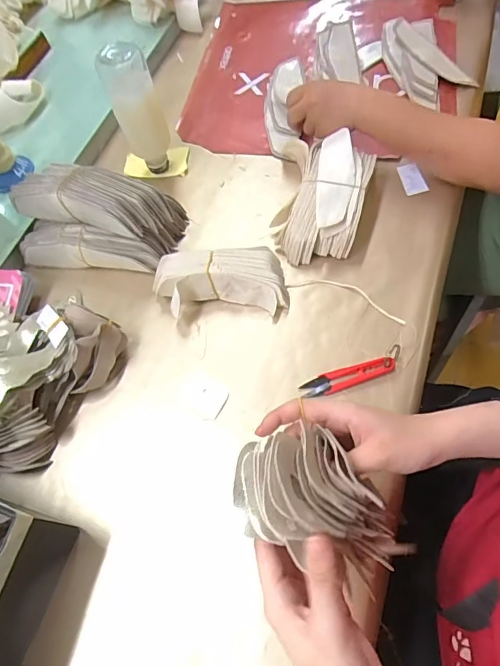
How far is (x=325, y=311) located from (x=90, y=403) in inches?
11.36

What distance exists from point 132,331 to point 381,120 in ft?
1.326

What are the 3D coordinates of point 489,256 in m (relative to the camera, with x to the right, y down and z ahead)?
(0.366, -0.117, 0.691)

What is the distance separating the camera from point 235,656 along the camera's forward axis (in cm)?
39.4

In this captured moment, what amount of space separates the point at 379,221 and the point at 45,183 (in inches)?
16.12

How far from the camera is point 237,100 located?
2.368 ft

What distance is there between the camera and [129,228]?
52.2cm

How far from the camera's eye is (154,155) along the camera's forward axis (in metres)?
0.638

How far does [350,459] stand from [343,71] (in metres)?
0.622

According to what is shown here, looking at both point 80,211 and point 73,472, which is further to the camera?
point 80,211

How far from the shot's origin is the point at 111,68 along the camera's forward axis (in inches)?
20.63

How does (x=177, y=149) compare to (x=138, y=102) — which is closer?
(x=138, y=102)

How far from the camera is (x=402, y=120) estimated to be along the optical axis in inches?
21.50

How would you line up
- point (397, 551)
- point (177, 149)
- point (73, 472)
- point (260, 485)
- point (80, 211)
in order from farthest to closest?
point (177, 149) > point (80, 211) > point (73, 472) > point (397, 551) > point (260, 485)

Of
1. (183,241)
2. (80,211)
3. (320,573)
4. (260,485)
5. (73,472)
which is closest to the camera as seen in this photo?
(320,573)

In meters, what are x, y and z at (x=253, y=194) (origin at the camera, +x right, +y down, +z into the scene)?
(0.004, -0.191, 0.624)

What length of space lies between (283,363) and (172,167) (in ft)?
1.151

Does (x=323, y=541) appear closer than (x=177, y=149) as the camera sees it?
Yes

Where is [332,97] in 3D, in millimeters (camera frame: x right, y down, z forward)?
(105, -297, 574)

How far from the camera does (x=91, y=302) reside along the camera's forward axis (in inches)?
22.70

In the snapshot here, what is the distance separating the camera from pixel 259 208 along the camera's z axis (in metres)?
0.610

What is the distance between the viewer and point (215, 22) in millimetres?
823

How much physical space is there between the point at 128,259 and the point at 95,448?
227 millimetres
